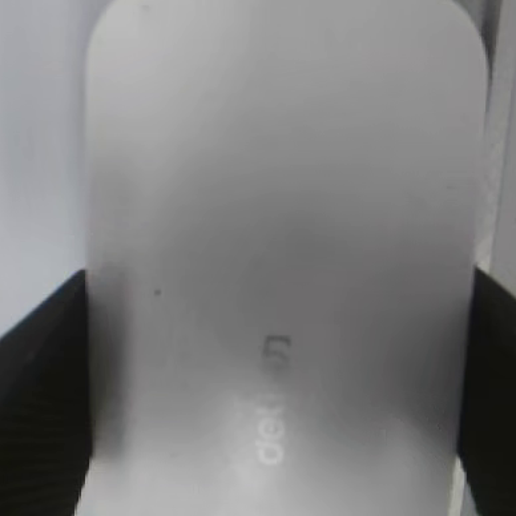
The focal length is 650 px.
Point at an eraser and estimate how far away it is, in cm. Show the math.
Location: (283, 210)
Edge pixels: (88, 242), (472, 249)
Span in pixels = √((472 - 88)² + (249 - 242)²) = 384 px
True span ≈ 5.9 cm
Depth = focal length · true span / span in pixels = 650 · 5.9 / 384 = 10.0 cm
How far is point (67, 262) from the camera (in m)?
0.152
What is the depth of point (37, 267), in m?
0.153
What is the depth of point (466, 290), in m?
0.103
